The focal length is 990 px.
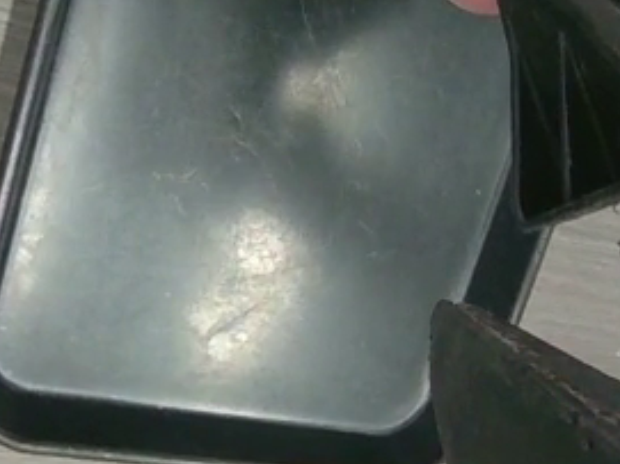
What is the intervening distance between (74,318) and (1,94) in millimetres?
97

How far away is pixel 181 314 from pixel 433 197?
4.86 inches

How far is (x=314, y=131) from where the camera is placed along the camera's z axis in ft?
1.359

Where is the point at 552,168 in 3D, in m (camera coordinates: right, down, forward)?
(0.065, -0.018, 0.285)

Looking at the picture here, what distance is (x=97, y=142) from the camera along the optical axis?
37.5 cm

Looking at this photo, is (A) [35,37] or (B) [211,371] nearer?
(A) [35,37]

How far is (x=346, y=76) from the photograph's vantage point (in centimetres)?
41.3

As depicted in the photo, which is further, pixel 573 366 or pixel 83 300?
pixel 83 300

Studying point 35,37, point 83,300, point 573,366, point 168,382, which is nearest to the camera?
point 573,366

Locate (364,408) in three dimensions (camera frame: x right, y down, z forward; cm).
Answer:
(2.3, 8.1, 46.9)

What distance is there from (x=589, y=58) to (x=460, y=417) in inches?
6.07

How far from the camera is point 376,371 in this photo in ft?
1.527

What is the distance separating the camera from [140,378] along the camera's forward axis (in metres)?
0.414

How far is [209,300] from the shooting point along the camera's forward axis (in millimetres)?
417

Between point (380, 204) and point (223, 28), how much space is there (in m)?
0.108

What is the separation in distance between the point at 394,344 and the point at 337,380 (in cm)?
3.1

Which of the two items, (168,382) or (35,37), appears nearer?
(35,37)

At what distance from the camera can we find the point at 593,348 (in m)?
0.518

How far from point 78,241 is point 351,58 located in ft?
0.439

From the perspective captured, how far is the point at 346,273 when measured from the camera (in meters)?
0.442

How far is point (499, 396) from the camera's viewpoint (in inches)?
4.94

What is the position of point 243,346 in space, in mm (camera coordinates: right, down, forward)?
(-30, 49, 431)

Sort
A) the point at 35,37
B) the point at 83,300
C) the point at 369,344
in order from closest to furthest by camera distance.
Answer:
the point at 35,37
the point at 83,300
the point at 369,344
